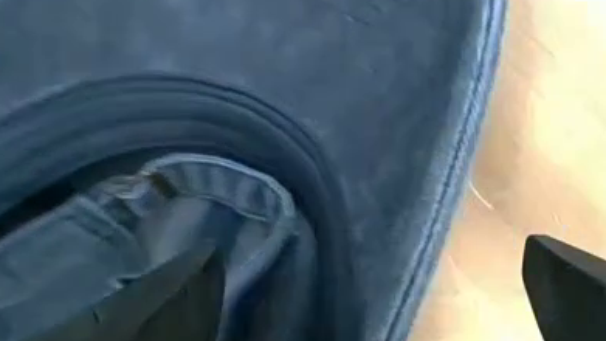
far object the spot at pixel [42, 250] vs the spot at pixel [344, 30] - The spot at pixel [42, 250].
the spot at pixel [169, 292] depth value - 8 cm.
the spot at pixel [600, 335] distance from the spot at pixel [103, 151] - 16 cm.
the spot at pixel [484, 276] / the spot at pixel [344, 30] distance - 8 cm.
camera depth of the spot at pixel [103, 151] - 19 cm.
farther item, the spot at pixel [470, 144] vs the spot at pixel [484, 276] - The spot at pixel [484, 276].
